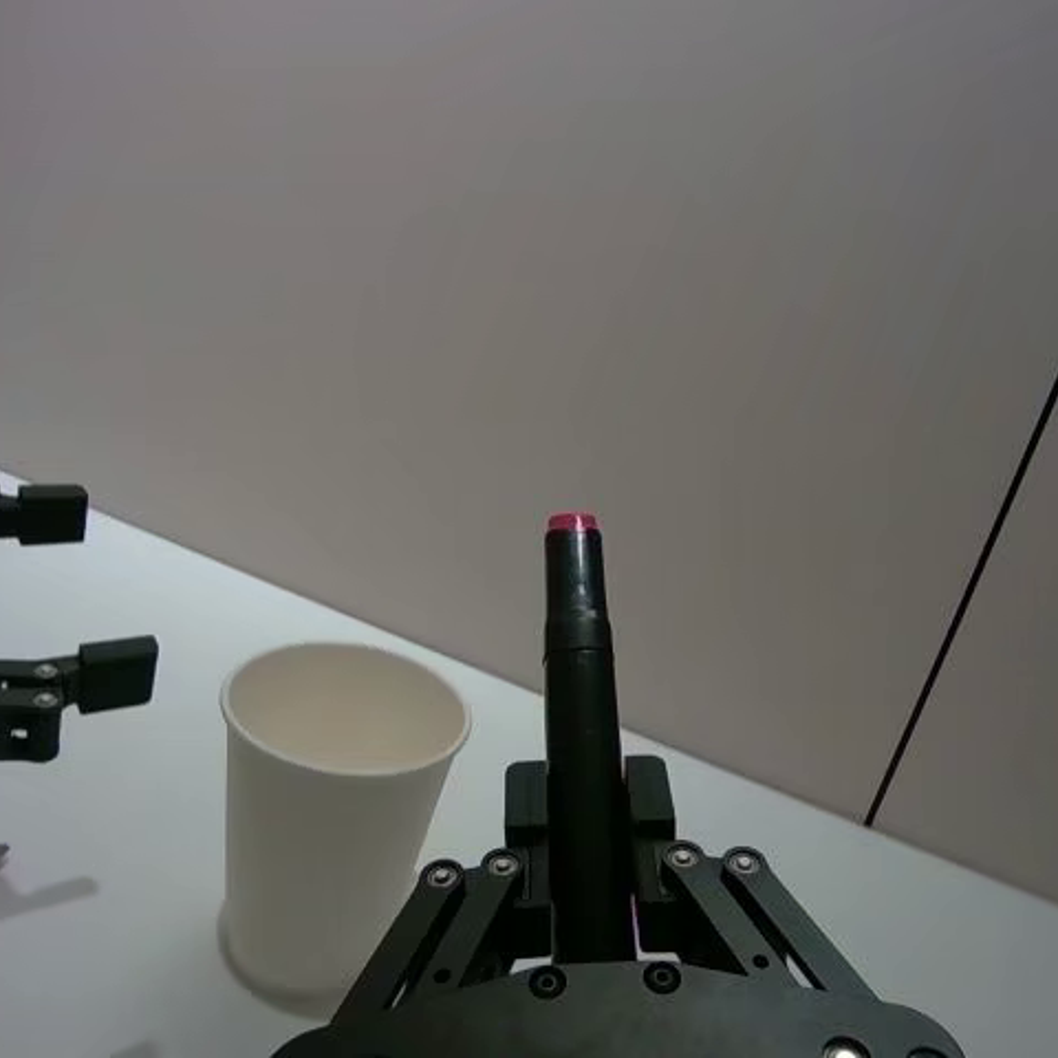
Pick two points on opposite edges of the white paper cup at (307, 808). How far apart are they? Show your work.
True size ≈ 12.9 cm
Edges: (242, 976), (372, 645)
Size in the image = √((372 - 242)² + (976 - 645)²) = 356 px
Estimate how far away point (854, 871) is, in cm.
47.6
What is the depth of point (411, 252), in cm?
52.7
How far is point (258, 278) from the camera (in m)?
0.563
